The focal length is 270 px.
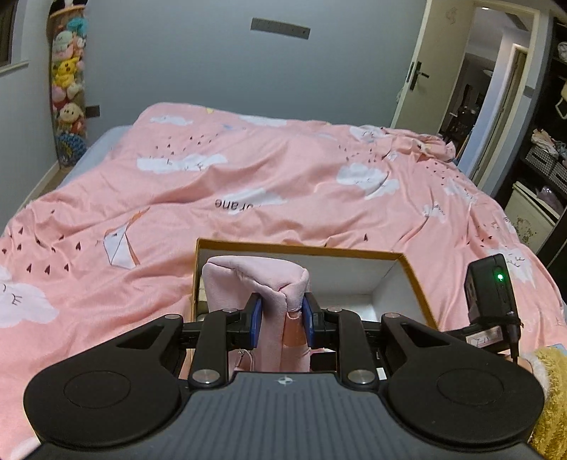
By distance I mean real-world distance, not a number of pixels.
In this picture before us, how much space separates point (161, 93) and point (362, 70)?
151.3cm

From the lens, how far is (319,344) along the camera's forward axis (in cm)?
10.0

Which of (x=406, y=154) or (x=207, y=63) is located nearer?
(x=406, y=154)

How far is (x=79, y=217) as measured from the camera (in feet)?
1.240

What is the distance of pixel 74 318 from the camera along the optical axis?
239 mm

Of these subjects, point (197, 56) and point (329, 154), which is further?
point (197, 56)

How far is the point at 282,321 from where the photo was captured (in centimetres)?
12.8

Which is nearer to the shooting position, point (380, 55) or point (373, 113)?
point (380, 55)

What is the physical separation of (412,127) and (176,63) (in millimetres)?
1935

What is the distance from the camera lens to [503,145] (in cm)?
150.7

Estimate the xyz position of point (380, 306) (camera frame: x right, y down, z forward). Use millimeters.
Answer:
(163, 117, 417)

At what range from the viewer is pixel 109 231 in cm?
37.4

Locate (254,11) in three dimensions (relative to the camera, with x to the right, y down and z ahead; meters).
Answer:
(-0.201, -1.546, 1.310)

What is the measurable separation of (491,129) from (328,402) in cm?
375.9

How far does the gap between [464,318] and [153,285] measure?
454mm

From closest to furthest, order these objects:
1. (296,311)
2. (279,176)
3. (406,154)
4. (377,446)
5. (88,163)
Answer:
(377,446) < (296,311) < (279,176) < (88,163) < (406,154)

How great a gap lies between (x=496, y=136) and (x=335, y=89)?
2.353m

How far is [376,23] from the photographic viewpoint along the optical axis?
1.454m

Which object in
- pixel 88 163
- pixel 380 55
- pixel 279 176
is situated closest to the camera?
pixel 279 176

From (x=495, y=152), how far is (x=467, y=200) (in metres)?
1.465

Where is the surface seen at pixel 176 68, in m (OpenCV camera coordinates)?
(-0.739, -1.154, 1.433)

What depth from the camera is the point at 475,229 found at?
645mm

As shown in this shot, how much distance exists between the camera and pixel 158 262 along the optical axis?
342mm
